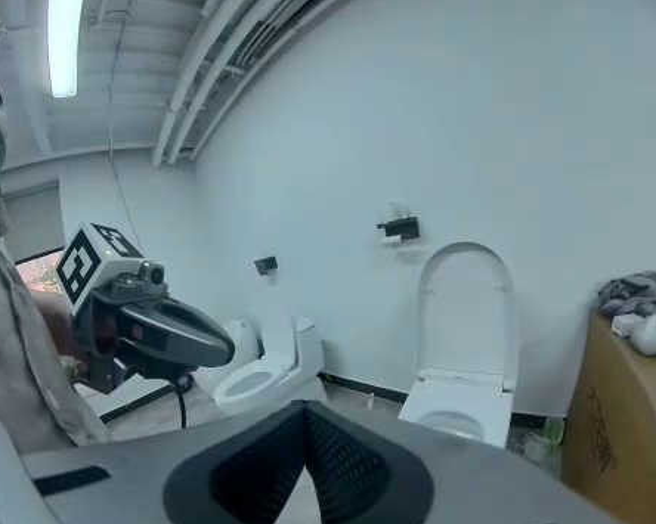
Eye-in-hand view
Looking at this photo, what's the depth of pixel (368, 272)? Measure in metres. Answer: 1.306 m
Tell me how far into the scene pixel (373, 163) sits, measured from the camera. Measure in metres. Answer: 1.164 m
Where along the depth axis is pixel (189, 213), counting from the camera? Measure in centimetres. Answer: 250.4 cm
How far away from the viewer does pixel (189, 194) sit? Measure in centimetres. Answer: 252.3 cm
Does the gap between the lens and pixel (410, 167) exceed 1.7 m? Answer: Nope
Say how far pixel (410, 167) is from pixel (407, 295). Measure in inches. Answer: 25.8 in
